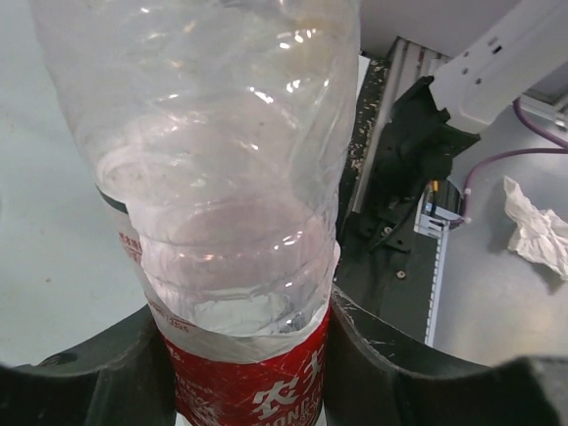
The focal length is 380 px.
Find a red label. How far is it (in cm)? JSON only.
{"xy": [255, 409], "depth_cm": 9.8}
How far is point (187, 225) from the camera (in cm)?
7.2
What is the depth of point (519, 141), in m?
0.59
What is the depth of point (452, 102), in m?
0.36
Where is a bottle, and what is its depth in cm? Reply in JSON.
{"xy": [209, 110], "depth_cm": 6.6}
